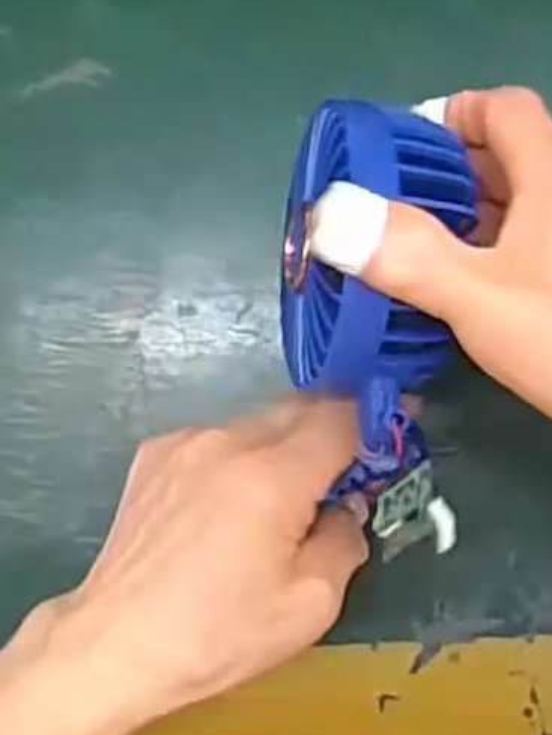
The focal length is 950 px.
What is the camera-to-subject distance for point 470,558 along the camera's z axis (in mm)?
345

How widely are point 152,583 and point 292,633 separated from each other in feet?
0.14

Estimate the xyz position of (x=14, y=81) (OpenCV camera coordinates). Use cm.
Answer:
(-9.8, -10.7, 36.4)

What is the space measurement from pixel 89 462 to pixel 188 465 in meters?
0.09

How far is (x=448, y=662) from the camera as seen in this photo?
13.66 inches

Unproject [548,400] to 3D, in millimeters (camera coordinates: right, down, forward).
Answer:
(69, 8, 235)

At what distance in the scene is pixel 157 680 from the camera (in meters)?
0.26

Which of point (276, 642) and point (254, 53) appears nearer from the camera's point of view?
point (276, 642)

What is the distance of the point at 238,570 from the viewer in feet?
0.86

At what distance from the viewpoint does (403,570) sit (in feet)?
1.14

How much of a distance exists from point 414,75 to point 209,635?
0.732 ft

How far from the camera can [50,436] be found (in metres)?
0.37

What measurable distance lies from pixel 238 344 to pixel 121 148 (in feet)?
0.29

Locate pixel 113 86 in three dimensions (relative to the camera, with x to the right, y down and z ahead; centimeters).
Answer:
(-6.1, -10.7, 36.5)

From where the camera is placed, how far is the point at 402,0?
0.36 meters

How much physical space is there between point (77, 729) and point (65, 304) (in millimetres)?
163

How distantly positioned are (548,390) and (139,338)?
17.6 cm

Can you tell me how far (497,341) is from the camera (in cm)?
23.2

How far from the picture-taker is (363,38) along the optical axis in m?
0.36

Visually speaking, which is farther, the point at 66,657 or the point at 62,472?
the point at 62,472
